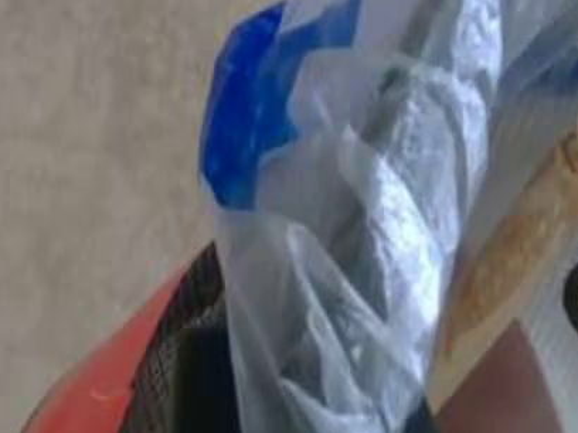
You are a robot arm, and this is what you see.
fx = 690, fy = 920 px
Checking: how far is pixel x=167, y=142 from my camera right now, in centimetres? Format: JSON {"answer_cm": 57.0}
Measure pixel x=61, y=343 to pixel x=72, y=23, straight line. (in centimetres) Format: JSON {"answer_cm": 20.7}
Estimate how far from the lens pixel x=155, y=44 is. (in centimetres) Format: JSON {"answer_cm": 60.0}
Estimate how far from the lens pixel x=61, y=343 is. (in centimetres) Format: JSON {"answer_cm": 46.6}
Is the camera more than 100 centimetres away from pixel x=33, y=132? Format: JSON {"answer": false}
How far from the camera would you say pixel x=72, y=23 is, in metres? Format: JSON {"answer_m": 0.562}
